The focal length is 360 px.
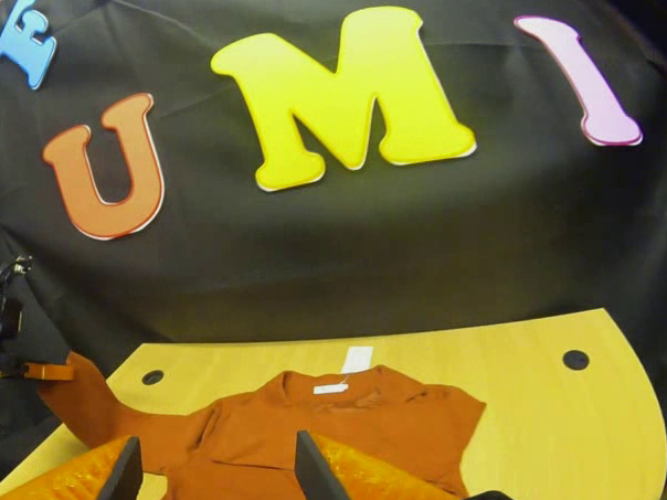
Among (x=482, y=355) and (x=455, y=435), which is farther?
(x=482, y=355)

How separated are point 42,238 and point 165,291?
33.5cm

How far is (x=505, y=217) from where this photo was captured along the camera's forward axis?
551mm

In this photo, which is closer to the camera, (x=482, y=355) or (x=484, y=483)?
(x=484, y=483)

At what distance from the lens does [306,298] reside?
667 mm

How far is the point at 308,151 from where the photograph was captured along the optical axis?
0.565 metres

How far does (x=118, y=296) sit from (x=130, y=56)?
58.8 cm

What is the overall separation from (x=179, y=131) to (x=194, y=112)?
50 mm

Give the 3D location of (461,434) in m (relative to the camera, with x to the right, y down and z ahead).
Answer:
(0.202, 0.271, 0.416)

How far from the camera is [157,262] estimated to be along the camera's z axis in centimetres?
63.9

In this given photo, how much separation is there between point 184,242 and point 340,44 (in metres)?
0.496

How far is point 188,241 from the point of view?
62.5 cm

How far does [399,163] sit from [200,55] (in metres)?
0.400

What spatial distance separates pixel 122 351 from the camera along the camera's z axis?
74.3 cm

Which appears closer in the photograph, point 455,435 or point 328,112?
point 455,435

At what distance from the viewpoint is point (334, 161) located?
56.7 cm

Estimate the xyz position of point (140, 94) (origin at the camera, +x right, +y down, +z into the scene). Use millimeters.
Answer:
(-321, -344, 531)

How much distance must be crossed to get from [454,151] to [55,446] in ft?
3.062

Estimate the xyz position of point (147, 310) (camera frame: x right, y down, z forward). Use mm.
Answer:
(-403, 148, 686)

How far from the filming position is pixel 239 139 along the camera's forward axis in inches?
22.57

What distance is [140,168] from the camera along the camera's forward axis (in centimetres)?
57.7
